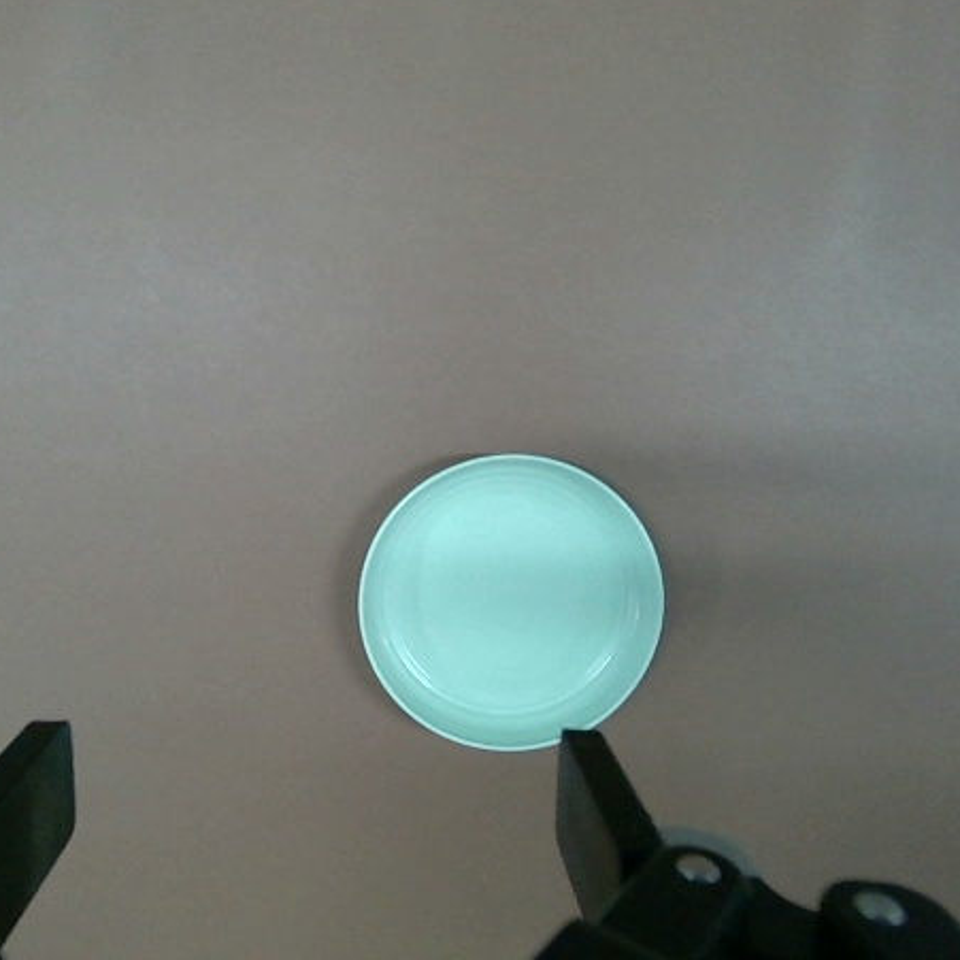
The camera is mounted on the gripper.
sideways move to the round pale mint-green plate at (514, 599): 0.11 m right.
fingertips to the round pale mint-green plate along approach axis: 0.39 m.
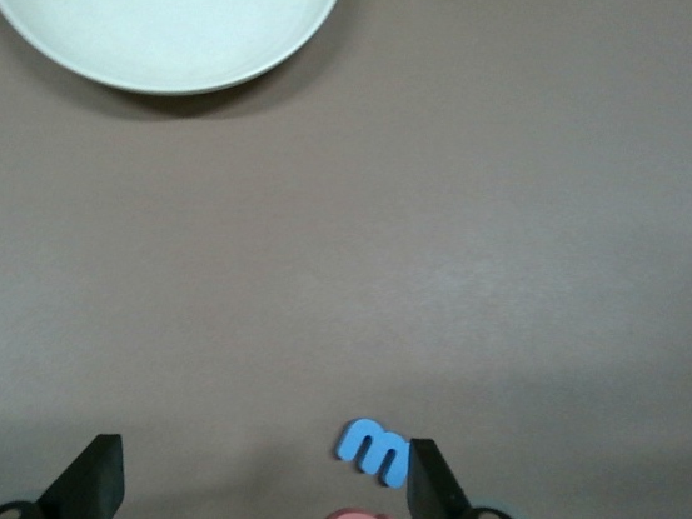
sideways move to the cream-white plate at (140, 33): 0.08 m left.
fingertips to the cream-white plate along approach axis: 0.13 m.
